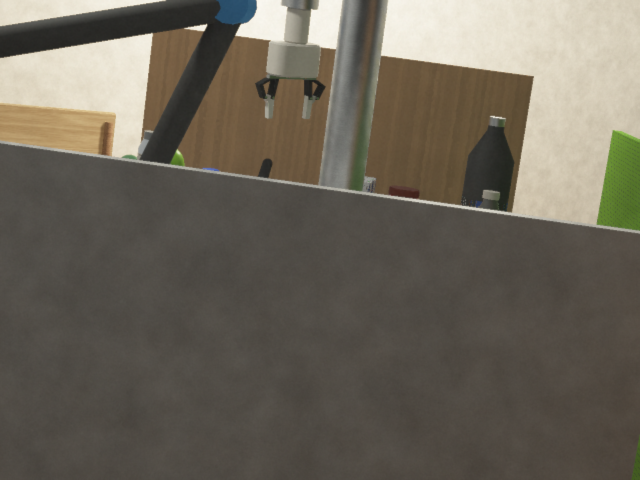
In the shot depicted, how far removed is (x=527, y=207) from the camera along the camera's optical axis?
19.203 ft

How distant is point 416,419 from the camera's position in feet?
4.21

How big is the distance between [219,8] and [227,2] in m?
0.01

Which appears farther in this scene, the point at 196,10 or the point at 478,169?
the point at 478,169

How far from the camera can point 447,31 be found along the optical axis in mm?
5430

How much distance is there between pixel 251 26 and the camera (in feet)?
16.32

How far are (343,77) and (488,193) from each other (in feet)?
1.73

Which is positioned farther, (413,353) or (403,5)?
(403,5)

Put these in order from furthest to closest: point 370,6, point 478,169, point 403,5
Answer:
point 403,5, point 478,169, point 370,6

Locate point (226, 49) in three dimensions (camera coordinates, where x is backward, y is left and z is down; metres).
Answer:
(-1.923, 0.142, -0.290)

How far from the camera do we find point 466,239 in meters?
1.25

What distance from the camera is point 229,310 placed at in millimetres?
1276

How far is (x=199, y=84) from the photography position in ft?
6.31

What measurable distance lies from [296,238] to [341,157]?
59.5 centimetres

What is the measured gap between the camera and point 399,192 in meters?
2.40

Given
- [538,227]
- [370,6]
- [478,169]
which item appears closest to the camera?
[538,227]

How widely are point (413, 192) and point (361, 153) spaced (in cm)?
56.8

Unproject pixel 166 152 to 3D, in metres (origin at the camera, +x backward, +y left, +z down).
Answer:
(-1.949, 0.237, -0.135)

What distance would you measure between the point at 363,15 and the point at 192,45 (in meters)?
1.03

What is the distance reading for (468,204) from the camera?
2.37 metres

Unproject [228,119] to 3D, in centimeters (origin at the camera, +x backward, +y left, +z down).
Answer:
(-280.1, 20.3, -26.7)

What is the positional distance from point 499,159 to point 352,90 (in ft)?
1.95
